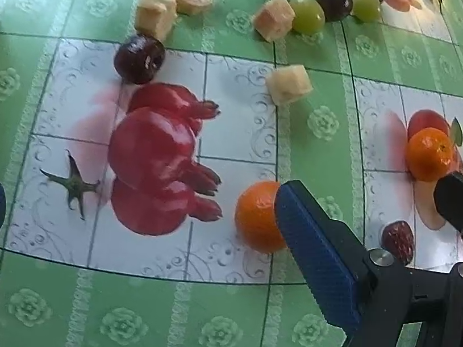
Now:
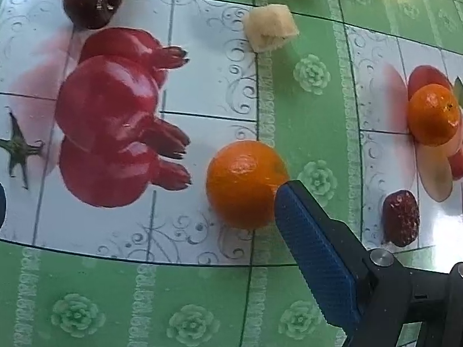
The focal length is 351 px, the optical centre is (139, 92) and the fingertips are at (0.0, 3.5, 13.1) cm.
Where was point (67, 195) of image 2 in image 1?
[118, 225]
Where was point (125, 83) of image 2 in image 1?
[167, 131]
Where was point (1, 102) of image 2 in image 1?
[60, 145]
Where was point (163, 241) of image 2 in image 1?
[198, 263]
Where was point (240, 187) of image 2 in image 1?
[263, 218]
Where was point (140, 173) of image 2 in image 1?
[180, 207]
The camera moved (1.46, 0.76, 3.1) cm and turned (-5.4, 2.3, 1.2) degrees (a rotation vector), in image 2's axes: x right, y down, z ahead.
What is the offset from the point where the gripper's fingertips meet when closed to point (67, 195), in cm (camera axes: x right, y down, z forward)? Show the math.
Match in image 1: (118, 225)
Lens distortion: small
With the camera's turn undone = (118, 225) rotated by (5.4, -2.3, -1.2) degrees = (107, 189)
Shift in x = 107 - 67 = 40 px
Pixels from centre = 107 - 139 = -32 px
Depth = (focal length × move right - pixels from centre × move ahead) / shift = (351 × 1.46 - (-32) × 3.1) / 40 = (512.46 - (-99.2)) / 40 = 611.66 / 40 = 15.3 cm
Right of the camera ≈ -3.3 cm
Down from the camera ≈ 4.7 cm
From the fingertips = (right, down, depth) - fingertips = (-3.3, 4.7, 15.3) - (0.0, 3.5, 13.1) = (-3.3, 1.2, 2.2) cm
Between the fingers? no
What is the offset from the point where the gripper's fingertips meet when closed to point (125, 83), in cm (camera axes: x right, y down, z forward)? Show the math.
Match in image 1: (167, 131)
Lens distortion: small
With the camera's turn undone = (167, 131) rotated by (5.4, -2.3, -1.2) degrees = (153, 97)
Shift in x = 153 - 125 = 28 px
Pixels from centre = 153 - 139 = 14 px
Depth = (focal length × move right - pixels from centre × move ahead) / shift = (351 × 1.46 - 14 × 3.1) / 28 = (512.46 - 43.4) / 28 = 469.06 / 28 = 16.8 cm
Right of the camera = (x - centre x) × depth / focal length = (125 - 139) × 16.8 / 351 = -0.7 cm
Down from the camera = (y - centre y) × depth / focal length = (83 - 92) × 16.8 / 351 = -0.4 cm
From the fingertips = (right, down, depth) - fingertips = (-0.7, -0.4, 16.8) - (0.0, 3.5, 13.1) = (-0.7, -3.9, 3.7) cm
Between the fingers? no
